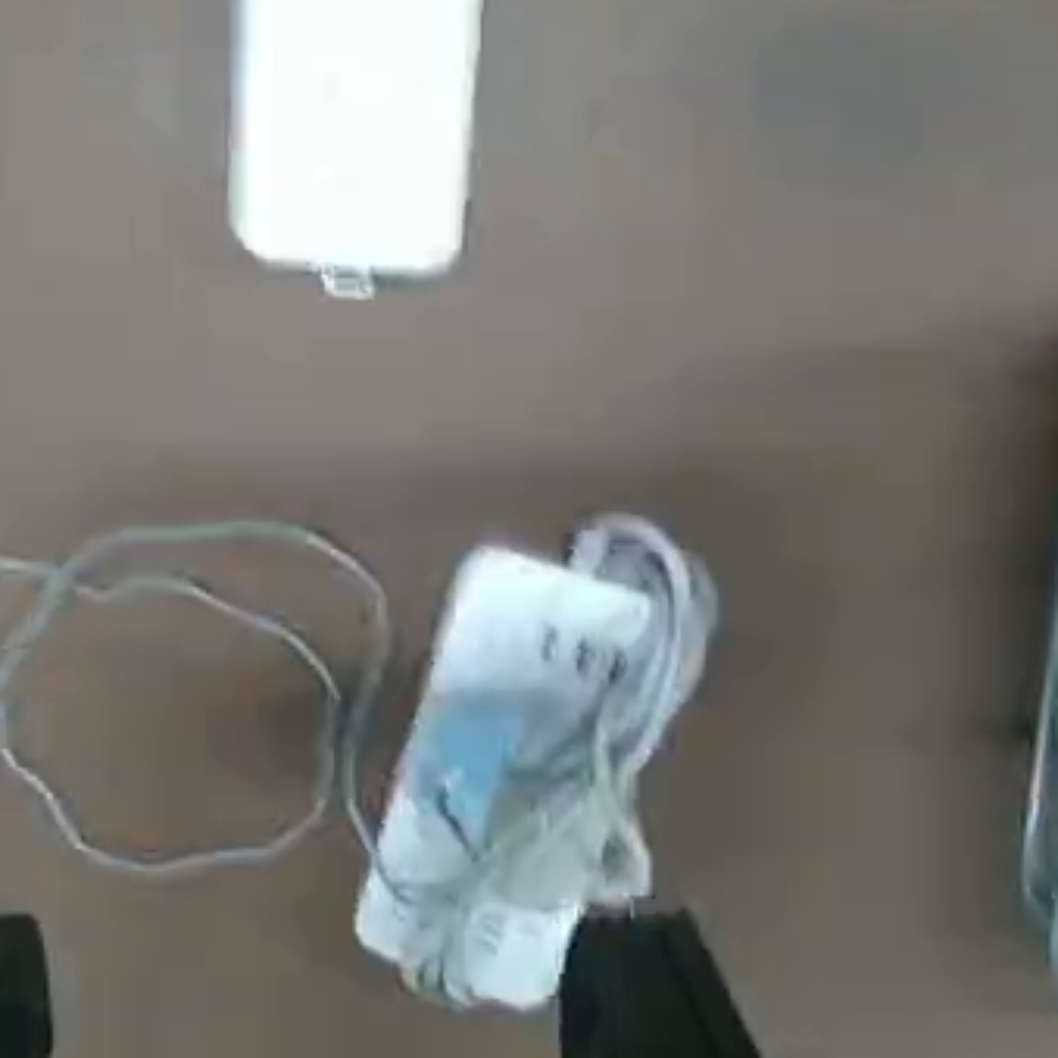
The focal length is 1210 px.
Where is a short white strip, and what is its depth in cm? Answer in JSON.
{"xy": [460, 909], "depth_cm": 48.0}
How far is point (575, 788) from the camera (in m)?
0.461
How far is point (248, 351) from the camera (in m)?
0.473
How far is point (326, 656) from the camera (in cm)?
50.7
